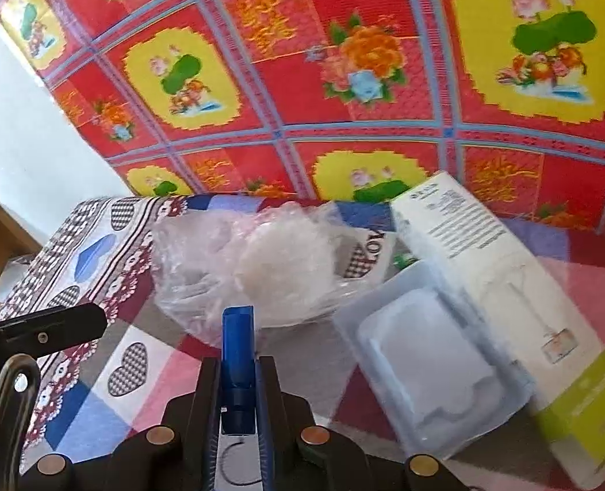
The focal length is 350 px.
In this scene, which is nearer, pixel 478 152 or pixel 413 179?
pixel 478 152

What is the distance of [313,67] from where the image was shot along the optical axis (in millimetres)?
238

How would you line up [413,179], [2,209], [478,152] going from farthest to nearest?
[2,209] > [413,179] > [478,152]

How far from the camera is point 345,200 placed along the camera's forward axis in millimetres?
341

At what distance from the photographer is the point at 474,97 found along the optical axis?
0.206 metres

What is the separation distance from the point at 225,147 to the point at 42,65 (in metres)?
0.257

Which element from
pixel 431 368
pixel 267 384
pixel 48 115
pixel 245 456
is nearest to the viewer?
pixel 267 384

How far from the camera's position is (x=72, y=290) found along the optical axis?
0.399 metres

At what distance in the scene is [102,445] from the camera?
0.757 ft

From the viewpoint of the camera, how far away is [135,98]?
32.1 centimetres

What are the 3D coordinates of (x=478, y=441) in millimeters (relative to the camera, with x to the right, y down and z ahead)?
(108, 108, 165)

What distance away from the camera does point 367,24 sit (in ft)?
0.645

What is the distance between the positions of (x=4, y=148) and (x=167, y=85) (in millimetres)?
600

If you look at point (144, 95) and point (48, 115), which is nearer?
point (144, 95)

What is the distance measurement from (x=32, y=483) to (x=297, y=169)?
1.051 feet

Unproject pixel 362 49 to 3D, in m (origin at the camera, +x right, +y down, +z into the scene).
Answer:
(0.045, -0.133, 0.213)

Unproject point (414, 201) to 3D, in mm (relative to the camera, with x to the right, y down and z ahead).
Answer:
(78, -31, 238)

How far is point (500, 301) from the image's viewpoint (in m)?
0.177

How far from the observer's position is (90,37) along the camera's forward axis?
0.842 feet

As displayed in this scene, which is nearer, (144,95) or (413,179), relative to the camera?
(413,179)

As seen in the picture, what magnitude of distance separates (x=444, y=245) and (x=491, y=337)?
0.208ft

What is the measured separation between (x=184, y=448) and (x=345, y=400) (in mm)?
161

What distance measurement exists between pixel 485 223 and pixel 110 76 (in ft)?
1.185
